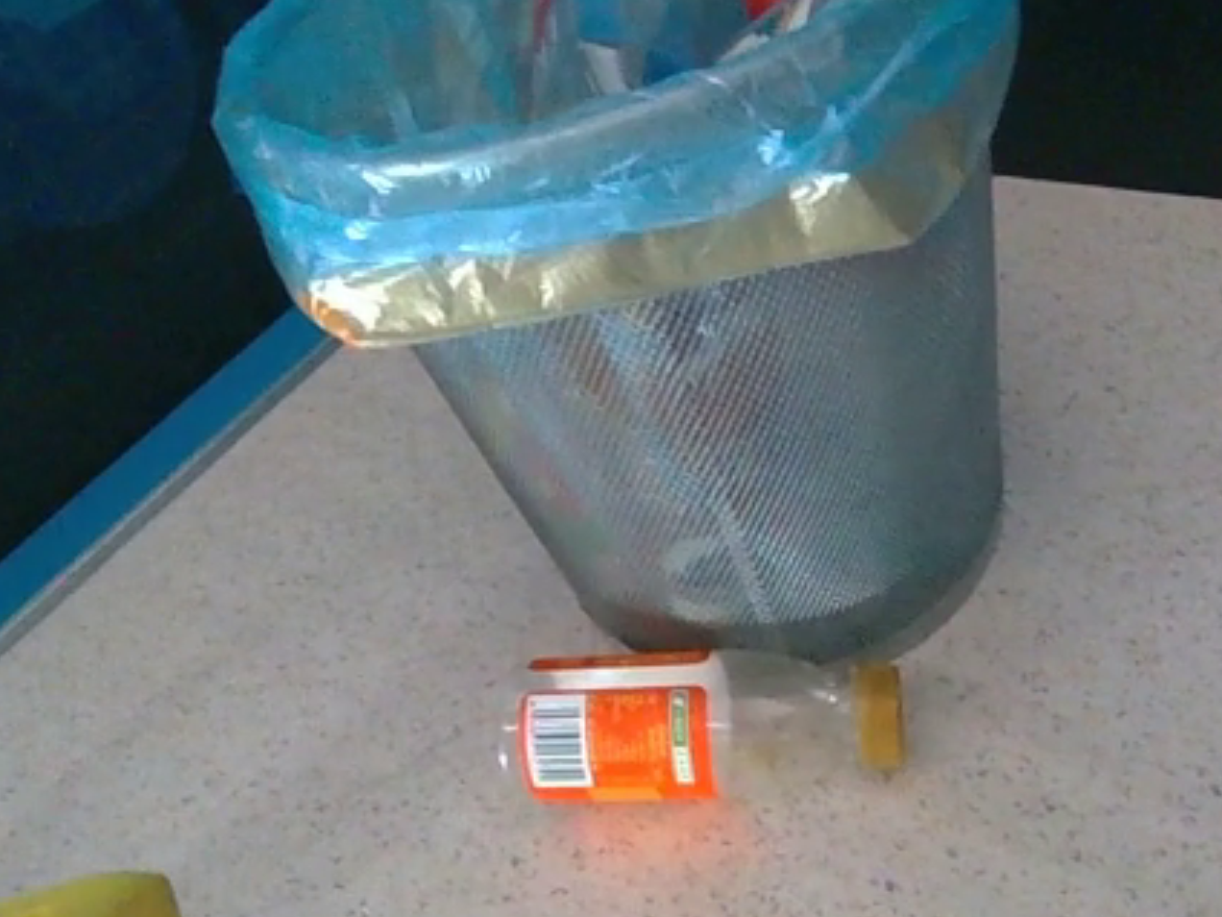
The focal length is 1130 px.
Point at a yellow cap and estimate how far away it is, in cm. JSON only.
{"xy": [877, 710], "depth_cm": 42.5}
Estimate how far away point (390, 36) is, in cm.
45.0
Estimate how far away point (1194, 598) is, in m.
0.466
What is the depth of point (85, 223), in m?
0.728
